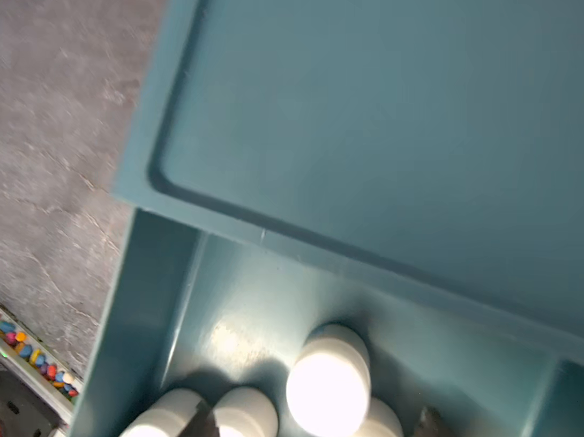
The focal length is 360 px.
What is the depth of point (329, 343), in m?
0.154
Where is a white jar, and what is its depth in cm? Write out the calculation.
Position in the image: (327, 381)
Endpoints: (287, 381), (369, 381)
Apparent span = 369 − 287 = 82 px
Real span ≈ 3.3 cm
Depth = focal length × real span ÷ apparent span = 360 × 3.3 ÷ 82 = 14.5 cm
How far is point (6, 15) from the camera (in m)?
0.371
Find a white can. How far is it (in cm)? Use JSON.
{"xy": [245, 412], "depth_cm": 16.1}
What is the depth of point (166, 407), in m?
0.169
